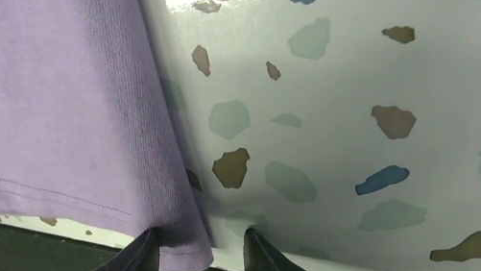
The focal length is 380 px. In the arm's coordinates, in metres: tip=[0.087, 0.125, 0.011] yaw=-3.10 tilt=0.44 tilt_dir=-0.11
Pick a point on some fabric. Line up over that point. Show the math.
Fabric: at (27, 104)
Going straight down, the gripper lands at: (201, 233)
Gap right in the image: about -0.073 m
Gap up in the image: about 0.039 m
Image right, in the arm's axes = (cos(yaw), sin(yaw)) = (cos(-3.10), sin(-3.10)) = (-0.999, -0.042)
Image up, in the arm's axes = (-sin(yaw), cos(yaw)) = (0.042, -0.999)
Move = gap right * image right + gap up * image up = -0.073 * (-0.999, -0.042) + 0.039 * (0.042, -0.999) = (0.075, -0.036) m
Target = tip + move = (0.087, 0.125) + (0.075, -0.036) = (0.162, 0.089) m
Distance to move = sqrt(0.075^2 + (-0.036)^2) = 0.083 m
Already lined up (within 0.02 m)? 0.083 >= 0.02, so no
